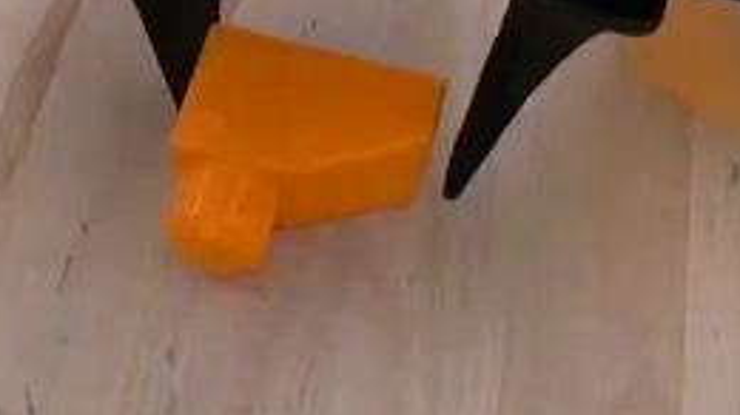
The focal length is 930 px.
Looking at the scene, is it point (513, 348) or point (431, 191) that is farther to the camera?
point (431, 191)

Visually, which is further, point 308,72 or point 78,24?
point 78,24

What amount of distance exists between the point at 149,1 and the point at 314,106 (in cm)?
4.9

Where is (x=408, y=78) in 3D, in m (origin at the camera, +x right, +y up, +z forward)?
(0.009, 0.032, 0.241)

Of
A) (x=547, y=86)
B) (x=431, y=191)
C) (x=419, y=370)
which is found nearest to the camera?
(x=419, y=370)

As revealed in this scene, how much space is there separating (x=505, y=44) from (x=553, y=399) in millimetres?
88

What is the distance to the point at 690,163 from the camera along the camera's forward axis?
0.902ft

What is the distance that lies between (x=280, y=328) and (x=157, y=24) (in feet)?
0.275

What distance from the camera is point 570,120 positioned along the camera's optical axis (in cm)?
27.8

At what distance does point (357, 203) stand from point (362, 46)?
59 mm

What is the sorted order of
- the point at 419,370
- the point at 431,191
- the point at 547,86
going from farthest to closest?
the point at 547,86, the point at 431,191, the point at 419,370

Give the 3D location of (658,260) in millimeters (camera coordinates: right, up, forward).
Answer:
(78, -15, 257)

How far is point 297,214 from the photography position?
0.790 ft

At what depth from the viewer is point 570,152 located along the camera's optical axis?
0.272 meters

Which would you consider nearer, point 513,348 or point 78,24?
point 513,348

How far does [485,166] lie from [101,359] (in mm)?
118

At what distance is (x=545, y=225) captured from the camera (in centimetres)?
25.8

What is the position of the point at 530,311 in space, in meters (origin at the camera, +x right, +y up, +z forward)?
(0.042, -0.028, 0.245)

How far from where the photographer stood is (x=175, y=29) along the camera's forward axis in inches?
9.50

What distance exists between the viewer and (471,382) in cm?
23.2

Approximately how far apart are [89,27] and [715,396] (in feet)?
0.662

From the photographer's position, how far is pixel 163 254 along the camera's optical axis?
0.240 m

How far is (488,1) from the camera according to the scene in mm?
297
